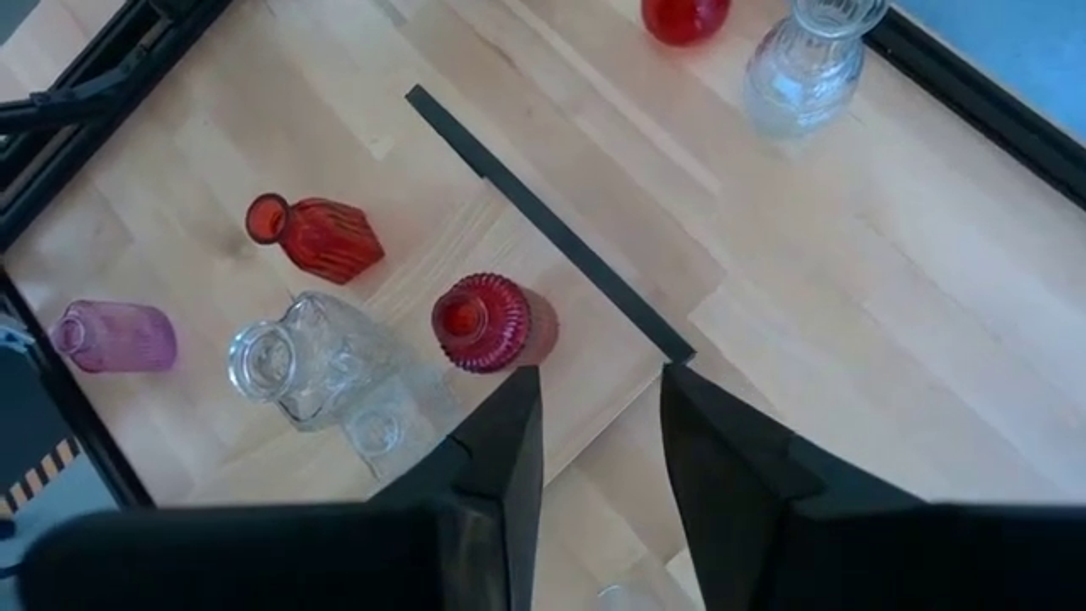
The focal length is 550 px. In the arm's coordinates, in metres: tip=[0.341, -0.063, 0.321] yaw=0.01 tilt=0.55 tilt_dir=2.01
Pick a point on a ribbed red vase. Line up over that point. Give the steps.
Ribbed red vase: pixel (496, 321)
Going straight down, the gripper lands at: (661, 383)
Gap right in the picture ~ -0.081 m
Gap up in the picture ~ 0.035 m
Picture right, in the arm's axes = (cos(yaw), sin(yaw)) = (cos(0.01), sin(0.01)) = (1.000, 0.010)
Picture up, in the arm's axes = (-sin(yaw), cos(yaw)) = (-0.010, 1.000)
Move = gap right * picture right + gap up * picture up = -0.081 * (1.000, 0.010) + 0.035 * (-0.010, 1.000) = (-0.081, 0.034) m
Target = tip + move = (0.341, -0.063) + (-0.081, 0.034) = (0.260, -0.029) m
Length of the move = sqrt((-0.081)**2 + 0.034**2) = 0.088 m
Lined up to begin with (within 0.02 m)? 0.088 >= 0.02, so no
